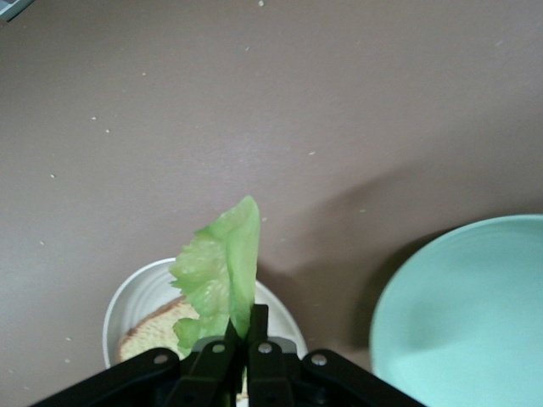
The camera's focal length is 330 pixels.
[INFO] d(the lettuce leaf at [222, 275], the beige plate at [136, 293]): 183 millimetres
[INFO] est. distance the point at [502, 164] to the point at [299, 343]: 212 millimetres
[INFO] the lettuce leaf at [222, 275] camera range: 155 millimetres
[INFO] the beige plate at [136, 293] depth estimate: 300 millimetres
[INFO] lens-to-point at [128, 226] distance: 319 millimetres
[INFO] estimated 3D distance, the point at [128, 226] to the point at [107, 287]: 71 millimetres
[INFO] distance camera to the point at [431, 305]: 256 millimetres
